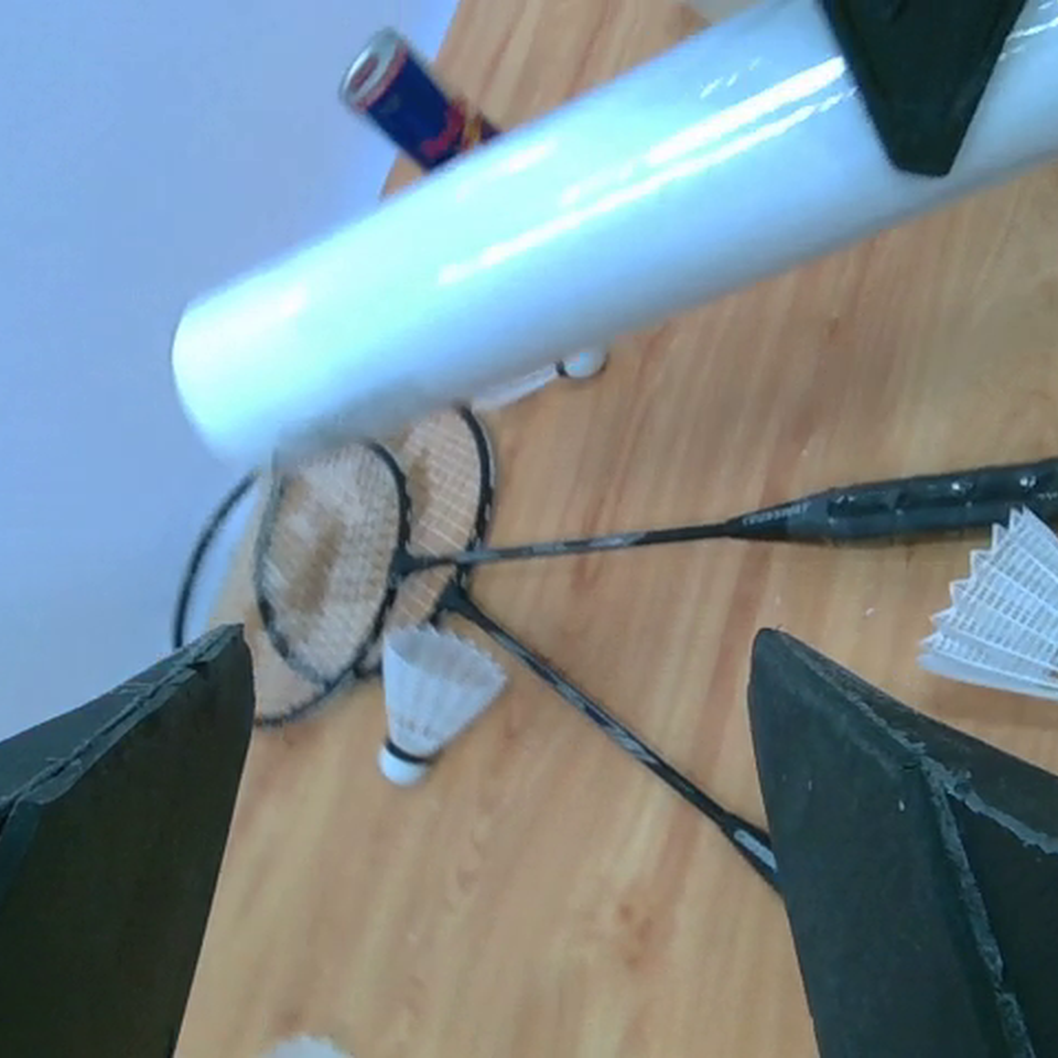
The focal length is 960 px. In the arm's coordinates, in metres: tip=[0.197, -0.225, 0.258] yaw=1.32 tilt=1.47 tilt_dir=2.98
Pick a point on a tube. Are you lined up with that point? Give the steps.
Tube: at (695, 177)
Going straight down, the gripper lands at: (998, 889)
Error right in the image ≈ 0.025 m (measured in the arm's xy plane; from this camera angle, the point appears left of the landing spot)
Error up in the image ≈ 0.131 m
Image right, in the arm's axes = (cos(yaw), sin(yaw)) = (cos(1.32), sin(1.32)) = (0.248, 0.969)
Image up, in the arm's axes = (-sin(yaw), cos(yaw)) = (-0.969, 0.248)
Move = error right · image right + error up · image up = 0.025 · (0.248, 0.969) + 0.131 · (-0.969, 0.248) = (-0.121, 0.057) m
New position = tip + move = (0.197, -0.225) + (-0.121, 0.057) = (0.076, -0.168) m
Length of the move = √((-0.121)² + 0.057²) = 0.134 m
Lined up (within 0.02 m)? 0.134 ≥ 0.02, so no
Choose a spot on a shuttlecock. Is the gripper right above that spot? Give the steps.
Shuttlecock: at (441, 677)
Going straight down, the gripper lands at: (998, 889)
Error right in the image ≈ -0.214 m
Error up in the image ≈ 0.117 m
Image right, in the arm's axes = (cos(yaw), sin(yaw)) = (cos(1.32), sin(1.32)) = (0.248, 0.969)
Image up, in the arm's axes = (-sin(yaw), cos(yaw)) = (-0.969, 0.248)
Move = error right · image right + error up · image up = -0.214 · (0.248, 0.969) + 0.117 · (-0.969, 0.248) = (-0.166, -0.178) m
New position = tip + move = (0.197, -0.225) + (-0.166, -0.178) = (0.031, -0.403) m
Length of the move = √((-0.166)² + (-0.178)²) = 0.243 m
Lined up (within 0.02 m)? 0.243 ≥ 0.02, so no
